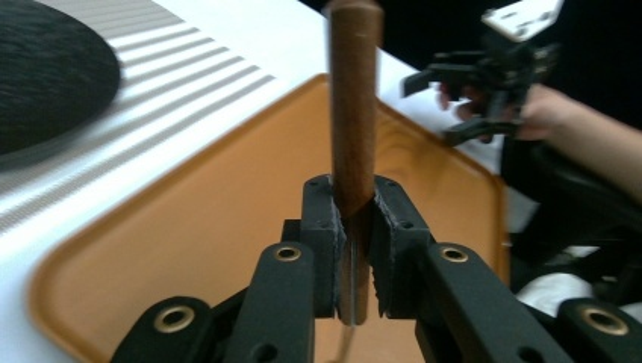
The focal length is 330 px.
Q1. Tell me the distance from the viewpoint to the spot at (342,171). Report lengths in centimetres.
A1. 8.8 centimetres

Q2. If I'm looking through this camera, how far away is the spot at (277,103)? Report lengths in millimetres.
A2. 339 millimetres

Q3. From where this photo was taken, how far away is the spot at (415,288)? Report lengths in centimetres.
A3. 7.9 centimetres

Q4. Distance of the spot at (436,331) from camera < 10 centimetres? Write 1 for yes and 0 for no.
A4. 1

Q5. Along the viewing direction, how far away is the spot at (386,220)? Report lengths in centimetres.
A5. 8.1 centimetres

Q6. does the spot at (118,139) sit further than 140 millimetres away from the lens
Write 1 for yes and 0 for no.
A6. 1

